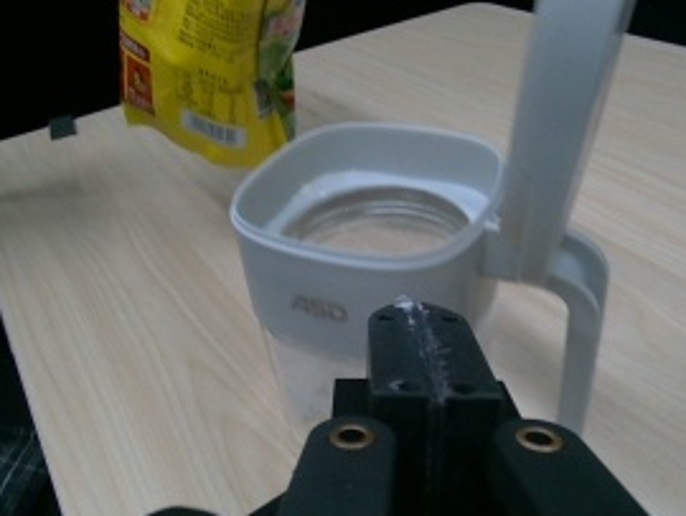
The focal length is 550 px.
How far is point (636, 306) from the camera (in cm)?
26.3
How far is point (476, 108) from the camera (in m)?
0.446
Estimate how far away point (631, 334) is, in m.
0.249
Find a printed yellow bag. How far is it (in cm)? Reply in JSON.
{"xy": [207, 49], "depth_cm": 28.0}
